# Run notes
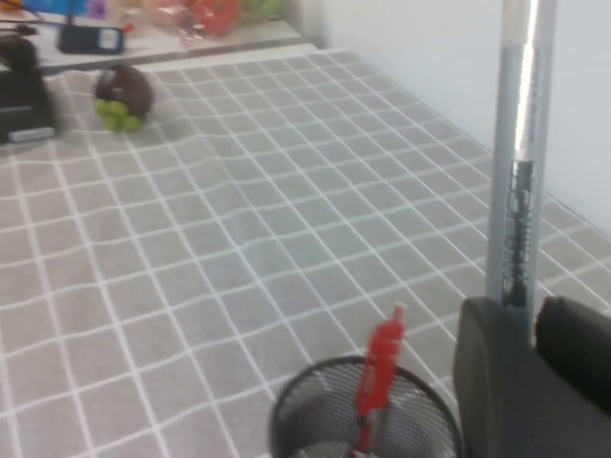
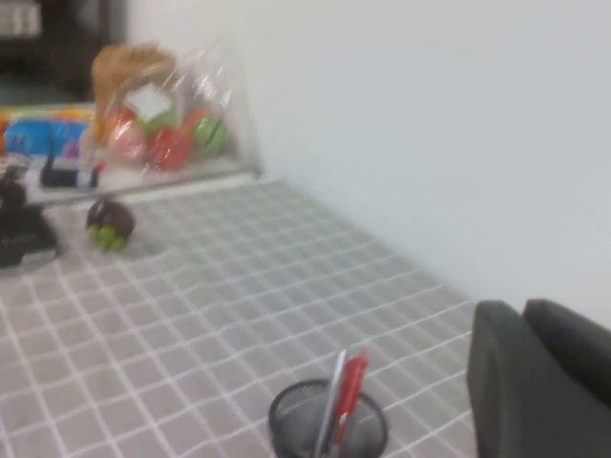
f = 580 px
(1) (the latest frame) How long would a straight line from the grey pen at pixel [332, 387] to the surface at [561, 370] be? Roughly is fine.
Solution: Roughly 37 cm.
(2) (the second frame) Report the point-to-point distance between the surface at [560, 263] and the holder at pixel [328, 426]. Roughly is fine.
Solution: Roughly 40 cm.
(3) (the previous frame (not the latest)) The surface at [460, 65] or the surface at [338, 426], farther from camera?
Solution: The surface at [460, 65].
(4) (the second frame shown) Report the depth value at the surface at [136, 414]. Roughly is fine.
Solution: Roughly 54 cm.
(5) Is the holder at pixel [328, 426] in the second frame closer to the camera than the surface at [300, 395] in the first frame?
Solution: No.
